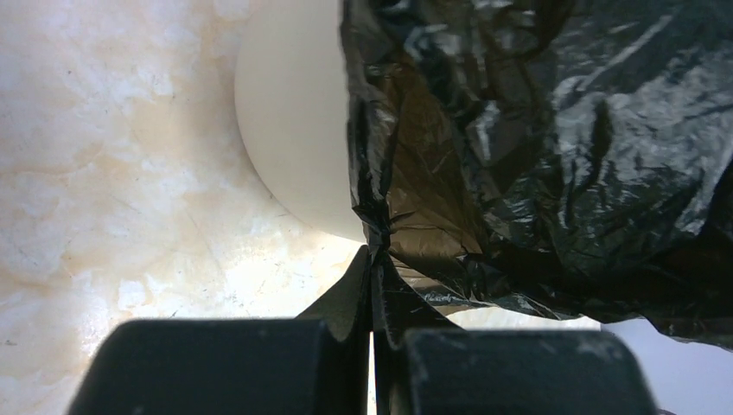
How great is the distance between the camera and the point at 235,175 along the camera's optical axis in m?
0.26

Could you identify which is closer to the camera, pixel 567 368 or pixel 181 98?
pixel 567 368

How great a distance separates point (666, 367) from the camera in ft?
2.48

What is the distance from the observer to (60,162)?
0.20m

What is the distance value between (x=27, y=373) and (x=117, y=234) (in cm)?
7.9

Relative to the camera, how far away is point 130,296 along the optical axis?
219mm

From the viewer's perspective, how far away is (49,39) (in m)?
0.20

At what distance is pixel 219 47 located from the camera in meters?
0.26

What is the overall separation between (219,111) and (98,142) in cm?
7.4

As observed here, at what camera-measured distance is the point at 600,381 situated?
30 mm

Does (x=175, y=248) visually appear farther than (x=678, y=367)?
No

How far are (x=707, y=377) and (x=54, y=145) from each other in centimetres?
102.1

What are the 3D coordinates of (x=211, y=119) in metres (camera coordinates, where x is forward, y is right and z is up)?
(0.252, -0.109, 0.059)

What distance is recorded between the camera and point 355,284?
10.3 cm

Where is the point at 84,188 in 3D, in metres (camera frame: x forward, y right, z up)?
(0.205, -0.160, 0.011)

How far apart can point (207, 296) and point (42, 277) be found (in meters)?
0.09

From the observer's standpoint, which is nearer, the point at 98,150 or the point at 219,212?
the point at 98,150
